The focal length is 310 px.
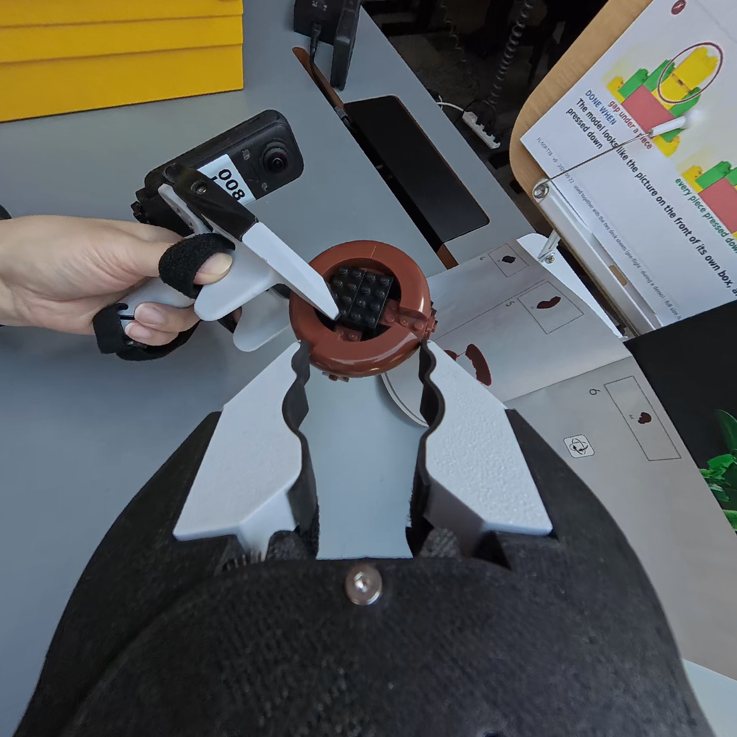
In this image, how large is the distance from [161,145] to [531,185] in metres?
0.400

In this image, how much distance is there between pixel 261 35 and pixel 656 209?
1.831ft

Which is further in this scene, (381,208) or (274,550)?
(381,208)

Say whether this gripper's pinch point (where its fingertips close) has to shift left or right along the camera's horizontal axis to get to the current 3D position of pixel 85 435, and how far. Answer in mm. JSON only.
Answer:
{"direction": "left", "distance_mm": 229}

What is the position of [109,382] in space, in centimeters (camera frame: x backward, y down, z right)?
(-26.8, 1.2, -22.4)

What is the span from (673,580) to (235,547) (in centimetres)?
28.2

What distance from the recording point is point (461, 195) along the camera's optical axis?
445 millimetres

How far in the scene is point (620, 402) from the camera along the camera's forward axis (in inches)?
8.11

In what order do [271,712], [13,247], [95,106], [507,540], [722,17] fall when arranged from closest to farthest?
[271,712], [507,540], [13,247], [722,17], [95,106]

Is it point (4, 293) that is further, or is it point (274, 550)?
point (4, 293)

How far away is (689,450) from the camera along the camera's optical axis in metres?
0.182

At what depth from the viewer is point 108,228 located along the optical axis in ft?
0.553

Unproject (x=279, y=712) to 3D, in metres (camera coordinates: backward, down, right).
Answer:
(-0.038, 0.043, -0.011)

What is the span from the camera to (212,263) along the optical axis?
6.57 inches

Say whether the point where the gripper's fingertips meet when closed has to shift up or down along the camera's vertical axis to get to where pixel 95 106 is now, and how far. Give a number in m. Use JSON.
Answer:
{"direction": "up", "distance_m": 0.275}

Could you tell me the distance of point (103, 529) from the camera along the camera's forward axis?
0.776ft

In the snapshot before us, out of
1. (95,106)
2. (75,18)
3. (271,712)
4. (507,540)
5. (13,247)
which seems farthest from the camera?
(95,106)

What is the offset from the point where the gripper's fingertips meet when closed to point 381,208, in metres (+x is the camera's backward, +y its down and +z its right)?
(-0.249, -0.195, 0.019)

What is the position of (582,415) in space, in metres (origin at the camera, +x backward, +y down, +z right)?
(-0.226, 0.035, 0.156)

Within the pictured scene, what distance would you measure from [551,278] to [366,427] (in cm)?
21.2

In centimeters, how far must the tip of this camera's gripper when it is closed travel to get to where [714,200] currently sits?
26.8

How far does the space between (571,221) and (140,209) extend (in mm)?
338

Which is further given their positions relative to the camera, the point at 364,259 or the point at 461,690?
the point at 364,259

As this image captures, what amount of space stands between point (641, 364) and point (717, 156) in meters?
0.152

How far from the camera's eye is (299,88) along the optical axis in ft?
1.415

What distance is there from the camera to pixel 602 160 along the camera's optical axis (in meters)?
0.243

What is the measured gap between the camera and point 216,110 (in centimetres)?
38.5
